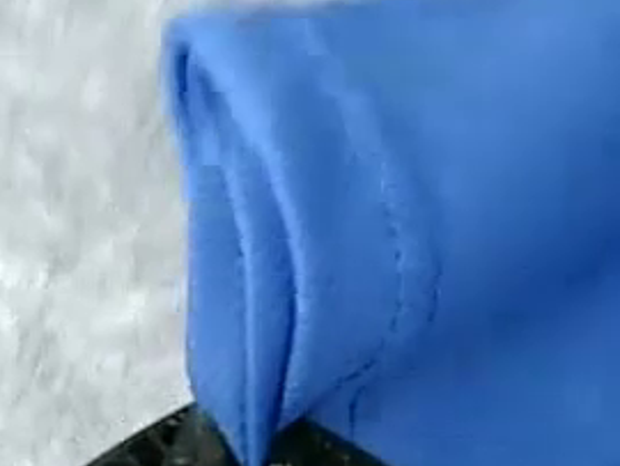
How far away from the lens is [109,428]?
237 mm

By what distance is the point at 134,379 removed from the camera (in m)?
0.238

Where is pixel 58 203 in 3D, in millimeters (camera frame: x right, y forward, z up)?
(-56, 232, 7)

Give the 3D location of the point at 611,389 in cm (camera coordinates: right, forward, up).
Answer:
(5.3, 18.4, -2.7)

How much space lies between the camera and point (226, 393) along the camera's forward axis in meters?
0.135

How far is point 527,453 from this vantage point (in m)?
0.180

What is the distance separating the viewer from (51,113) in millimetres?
229

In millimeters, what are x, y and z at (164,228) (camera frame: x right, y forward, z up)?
(-32, 227, 1)

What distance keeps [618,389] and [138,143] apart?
11.2cm

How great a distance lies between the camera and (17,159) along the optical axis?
0.759 feet

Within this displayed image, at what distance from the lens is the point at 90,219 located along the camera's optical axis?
23.2 centimetres

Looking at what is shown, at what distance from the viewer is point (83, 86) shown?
0.744ft

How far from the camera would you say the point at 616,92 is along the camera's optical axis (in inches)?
6.41
